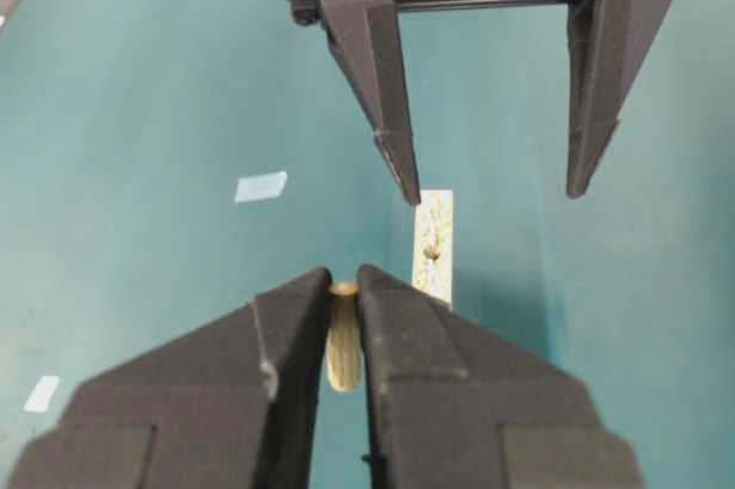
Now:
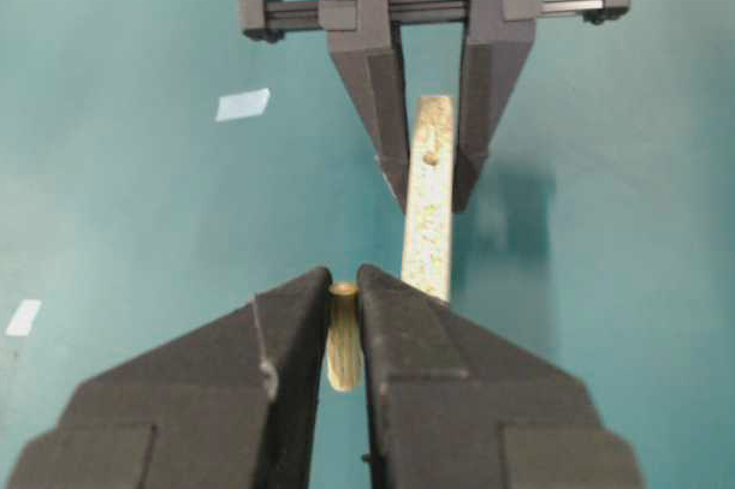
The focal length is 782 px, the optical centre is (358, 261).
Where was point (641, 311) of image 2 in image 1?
[644, 403]
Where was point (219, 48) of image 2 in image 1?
[239, 130]
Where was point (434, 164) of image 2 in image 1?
[435, 258]
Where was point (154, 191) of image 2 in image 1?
[172, 271]
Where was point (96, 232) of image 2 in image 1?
[115, 310]
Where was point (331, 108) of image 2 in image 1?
[344, 192]
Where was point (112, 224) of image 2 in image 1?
[130, 302]
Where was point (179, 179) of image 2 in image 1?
[197, 259]
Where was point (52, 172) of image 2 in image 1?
[75, 249]
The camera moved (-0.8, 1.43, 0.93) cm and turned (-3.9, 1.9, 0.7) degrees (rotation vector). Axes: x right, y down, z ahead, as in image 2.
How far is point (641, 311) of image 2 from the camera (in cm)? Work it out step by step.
In image 1: (644, 403)
Lens distortion: small
With the camera's turn undone = (644, 403) rotated by (3.9, -1.9, -0.7) degrees = (614, 344)
Shift in y = 344 - 311 = 33 px
Pixels from centre = 344 - 261 = 83 px
Depth = (focal length × move down - pixels from centre × move ahead) / shift = (782 × 1.43 - 83 × 0.93) / 33 = (1118.26 - 77.19) / 33 = 1041.07 / 33 = 31.5 cm
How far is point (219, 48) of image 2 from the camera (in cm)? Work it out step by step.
In image 1: (239, 130)
Lens distortion: small
With the camera's turn undone = (239, 130) rotated by (3.9, -1.9, -0.7) degrees = (209, 75)
Shift in y = 75 - 48 = 27 px
Pixels from centre = 75 - 261 = -186 px
Depth = (focal length × move down - pixels from centre × move ahead) / shift = (782 × 1.43 - (-186) × 0.93) / 27 = (1118.26 - (-172.98)) / 27 = 1291.24 / 27 = 47.8 cm
